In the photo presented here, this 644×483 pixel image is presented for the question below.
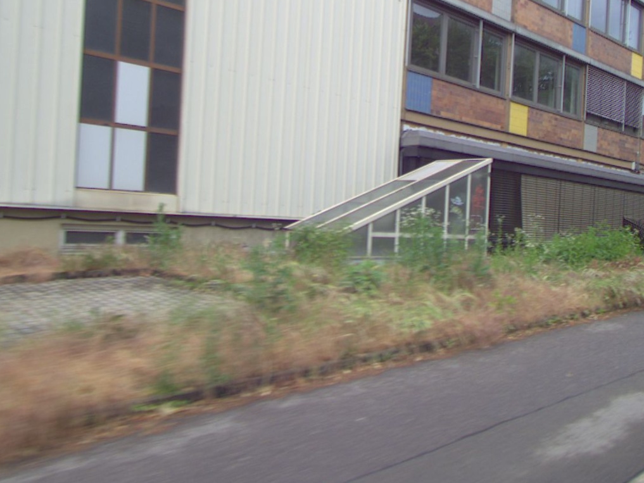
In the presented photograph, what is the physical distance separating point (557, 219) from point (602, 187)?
3355 mm

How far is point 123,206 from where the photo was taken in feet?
37.6

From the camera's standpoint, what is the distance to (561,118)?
70.9ft

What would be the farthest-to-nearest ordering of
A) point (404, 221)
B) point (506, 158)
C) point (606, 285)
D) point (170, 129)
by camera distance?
point (506, 158), point (170, 129), point (404, 221), point (606, 285)

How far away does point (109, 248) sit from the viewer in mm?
10901

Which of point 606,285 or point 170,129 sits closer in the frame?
point 606,285

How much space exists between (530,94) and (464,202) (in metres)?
13.0

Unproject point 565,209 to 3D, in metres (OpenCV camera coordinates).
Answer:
(8.09, -1.06, 21.03)

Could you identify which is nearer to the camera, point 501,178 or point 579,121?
point 501,178

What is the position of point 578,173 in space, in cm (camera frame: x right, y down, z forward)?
(867, -222, 2134)

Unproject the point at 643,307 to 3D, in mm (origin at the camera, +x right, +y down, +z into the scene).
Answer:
(4389, 865, 8720)

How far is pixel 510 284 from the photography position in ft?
25.1

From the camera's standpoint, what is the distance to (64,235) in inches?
433

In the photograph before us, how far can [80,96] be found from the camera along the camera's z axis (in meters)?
10.8

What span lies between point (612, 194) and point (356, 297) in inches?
791

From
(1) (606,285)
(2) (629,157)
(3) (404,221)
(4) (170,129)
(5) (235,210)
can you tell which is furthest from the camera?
(2) (629,157)

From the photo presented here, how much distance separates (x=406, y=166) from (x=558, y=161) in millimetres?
6723

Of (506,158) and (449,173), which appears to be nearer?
(449,173)

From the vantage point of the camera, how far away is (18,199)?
10235mm

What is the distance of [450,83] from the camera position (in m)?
17.4

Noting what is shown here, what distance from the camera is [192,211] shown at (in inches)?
485

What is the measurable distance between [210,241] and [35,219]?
3.32 m

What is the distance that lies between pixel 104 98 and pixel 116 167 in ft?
3.93
